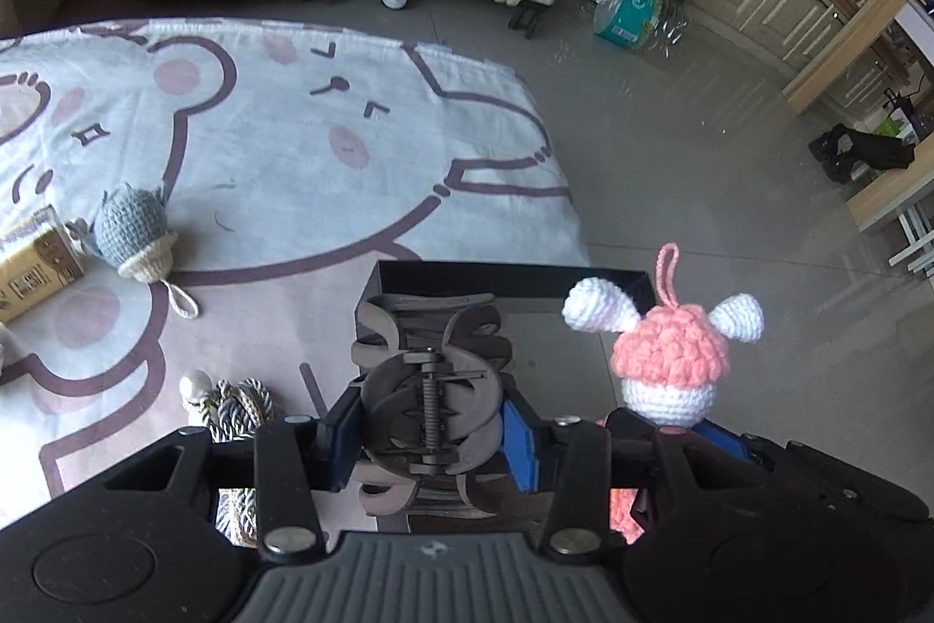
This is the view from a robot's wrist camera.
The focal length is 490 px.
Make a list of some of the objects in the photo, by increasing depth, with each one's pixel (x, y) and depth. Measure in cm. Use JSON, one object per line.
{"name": "gray yarn bundle", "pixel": [229, 411], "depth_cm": 23.8}
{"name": "blue crochet toy", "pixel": [129, 230], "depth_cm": 24.3}
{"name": "black box", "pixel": [559, 370], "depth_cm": 34.5}

